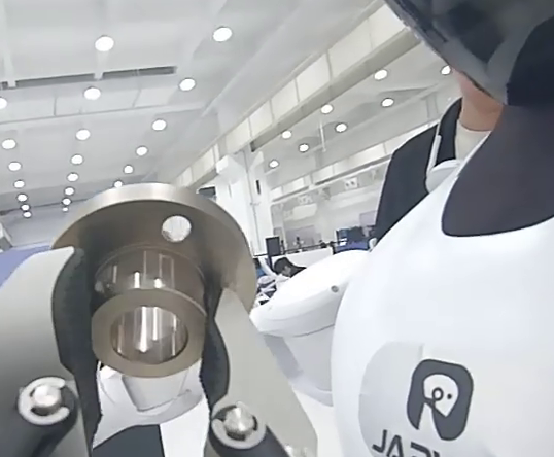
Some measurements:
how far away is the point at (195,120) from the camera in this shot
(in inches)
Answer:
Approx. 354.8 in
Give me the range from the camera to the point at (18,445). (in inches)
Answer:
Approx. 2.7 in
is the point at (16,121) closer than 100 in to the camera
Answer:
No
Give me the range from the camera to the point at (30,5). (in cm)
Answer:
Approx. 589.1 cm
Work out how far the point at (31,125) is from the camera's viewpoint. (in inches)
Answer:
Approx. 304.6 in
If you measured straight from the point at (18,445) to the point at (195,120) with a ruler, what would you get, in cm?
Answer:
Approx. 925.7 cm
